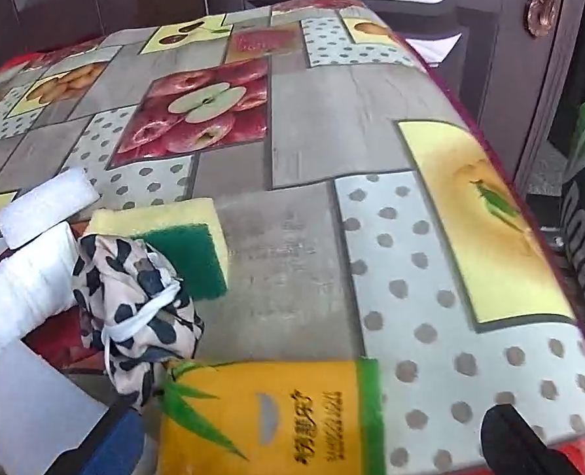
Along the camera's viewing axis, the spot at (x=337, y=31) is sixteen inches out.
The spot at (x=337, y=31) and the spot at (x=344, y=351) sit about fifteen inches from each other.
From the camera's viewpoint, the farther of the spot at (x=344, y=351) and the spot at (x=281, y=408) is the spot at (x=344, y=351).
The spot at (x=252, y=309) sits seven inches from the camera.
Measured in 3D, the distance from the spot at (x=281, y=408) to the spot at (x=243, y=228) is four inches.
Measured from the camera, the farther of the spot at (x=340, y=216) and the spot at (x=316, y=466) is the spot at (x=340, y=216).
The camera depth at the spot at (x=243, y=228) is eight inches.
